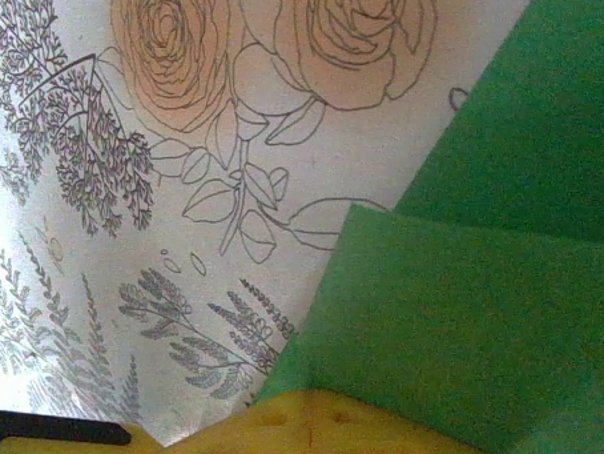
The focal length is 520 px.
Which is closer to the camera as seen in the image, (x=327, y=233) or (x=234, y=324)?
(x=327, y=233)

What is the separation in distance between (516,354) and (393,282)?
0.019 metres

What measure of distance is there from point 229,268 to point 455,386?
4.9 cm

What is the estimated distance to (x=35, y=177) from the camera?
154 mm

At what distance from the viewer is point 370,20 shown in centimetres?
6.7

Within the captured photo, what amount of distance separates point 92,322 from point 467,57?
5.21 inches

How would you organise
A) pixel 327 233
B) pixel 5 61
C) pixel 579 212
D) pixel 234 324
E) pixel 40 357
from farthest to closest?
pixel 40 357 > pixel 5 61 > pixel 234 324 > pixel 327 233 > pixel 579 212

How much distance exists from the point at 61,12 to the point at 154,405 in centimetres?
10.1

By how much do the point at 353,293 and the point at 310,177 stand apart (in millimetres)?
19

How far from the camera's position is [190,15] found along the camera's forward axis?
0.090 metres

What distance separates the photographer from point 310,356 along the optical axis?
9.0 cm

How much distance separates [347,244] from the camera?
0.261 feet

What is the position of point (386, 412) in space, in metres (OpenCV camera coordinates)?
(0.013, 0.028, 0.080)

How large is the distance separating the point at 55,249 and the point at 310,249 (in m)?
0.105

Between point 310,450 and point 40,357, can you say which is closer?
point 310,450

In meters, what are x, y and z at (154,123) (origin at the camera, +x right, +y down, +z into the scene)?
(-0.030, -0.021, 0.106)

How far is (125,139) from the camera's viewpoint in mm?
115

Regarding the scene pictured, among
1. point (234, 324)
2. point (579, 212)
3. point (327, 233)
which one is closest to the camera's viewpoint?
point (579, 212)

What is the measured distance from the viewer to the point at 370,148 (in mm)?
73

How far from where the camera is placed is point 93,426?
120 mm

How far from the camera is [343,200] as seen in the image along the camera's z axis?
7.8cm

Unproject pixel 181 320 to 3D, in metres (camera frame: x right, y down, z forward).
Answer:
(-0.027, 0.021, 0.119)

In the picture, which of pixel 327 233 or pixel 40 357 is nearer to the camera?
pixel 327 233
